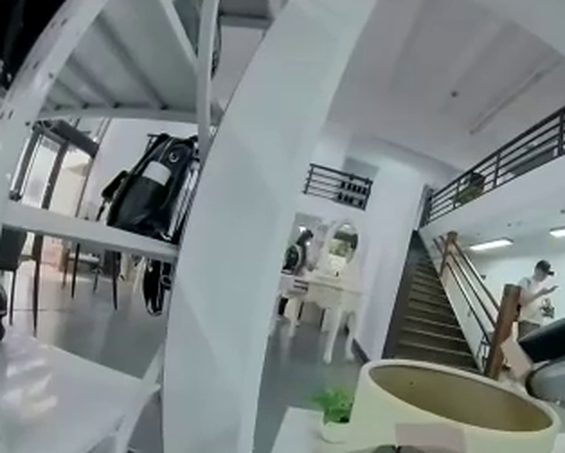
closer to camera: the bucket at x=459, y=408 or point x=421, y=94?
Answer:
the bucket at x=459, y=408
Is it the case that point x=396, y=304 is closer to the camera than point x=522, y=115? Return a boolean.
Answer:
true
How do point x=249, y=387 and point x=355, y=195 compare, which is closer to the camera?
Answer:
point x=249, y=387
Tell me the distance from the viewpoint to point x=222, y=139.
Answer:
about 0.74m
